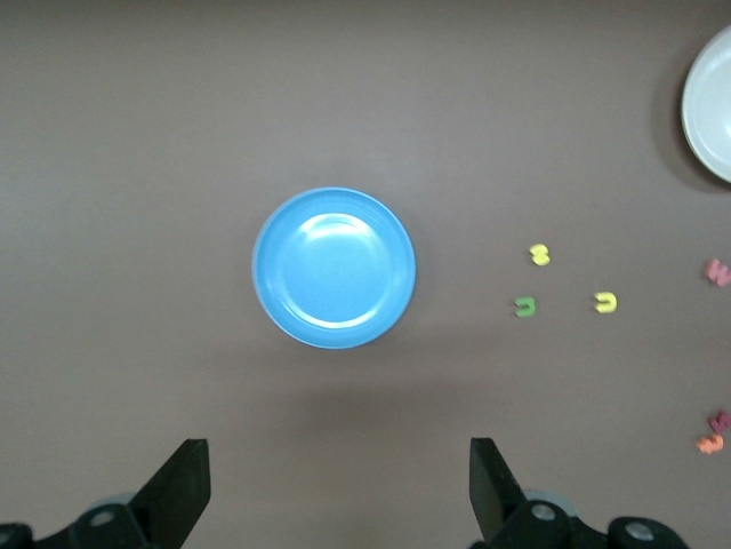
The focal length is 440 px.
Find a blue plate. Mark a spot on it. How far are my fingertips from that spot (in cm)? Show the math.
Where the fingertips would meet: pixel (341, 447), depth ≈ 16.4 cm
Blue plate: pixel (334, 269), depth ≈ 56.0 cm
Forward = object depth − fingertip depth = 56.0 − 16.4 = 39.6 cm
Right of the fingertips ≈ -3.4 cm
Down from the fingertips ≈ -7.5 cm
Distance = √(forward² + right² + down²) = √(39.6² + (-3.4)² + (-7.5)²) = 40.4 cm
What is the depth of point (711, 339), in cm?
56.9
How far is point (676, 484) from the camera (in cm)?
58.5
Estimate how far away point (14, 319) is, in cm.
57.6
